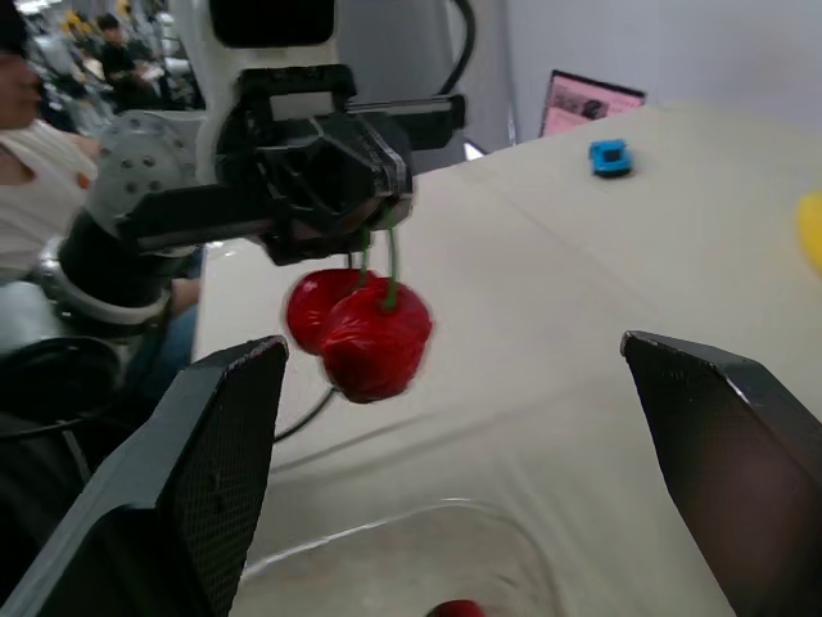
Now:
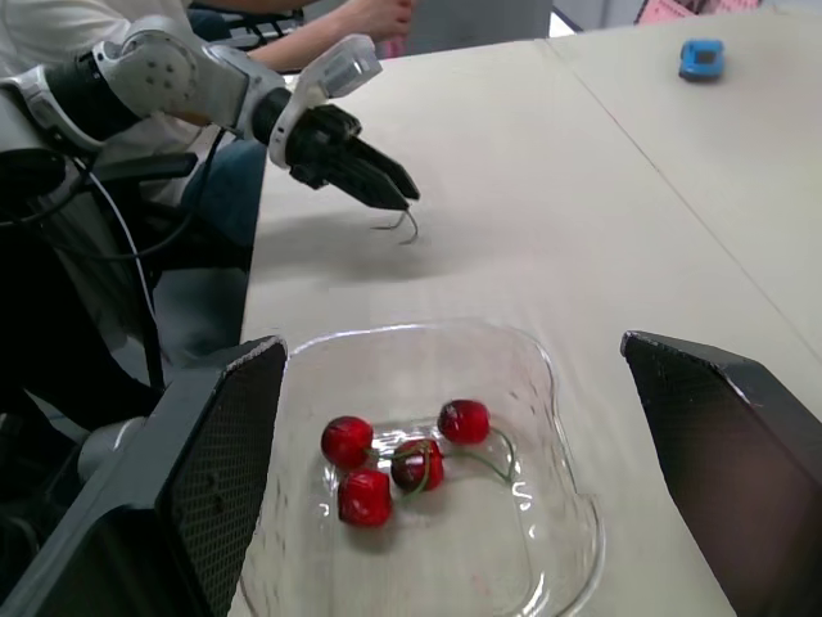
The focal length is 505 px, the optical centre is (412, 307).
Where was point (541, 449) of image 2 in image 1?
out of view
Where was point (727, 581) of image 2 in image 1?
on the gripper
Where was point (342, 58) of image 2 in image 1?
moved
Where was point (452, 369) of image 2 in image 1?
[427, 554]
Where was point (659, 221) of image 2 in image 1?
[616, 324]
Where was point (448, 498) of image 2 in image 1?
out of view
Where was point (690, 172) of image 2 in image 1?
[632, 266]
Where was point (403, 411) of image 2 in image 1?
out of view
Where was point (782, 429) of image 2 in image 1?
on the gripper
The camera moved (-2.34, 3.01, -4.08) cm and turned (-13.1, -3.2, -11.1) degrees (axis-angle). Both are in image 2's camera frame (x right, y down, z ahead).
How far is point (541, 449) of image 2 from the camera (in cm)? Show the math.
In image 1: out of view, so can't triangulate
Estimated depth: about 29.6 cm
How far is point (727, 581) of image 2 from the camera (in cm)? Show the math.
In image 1: it moves with the camera, so can't triangulate
Estimated depth: about 7.2 cm
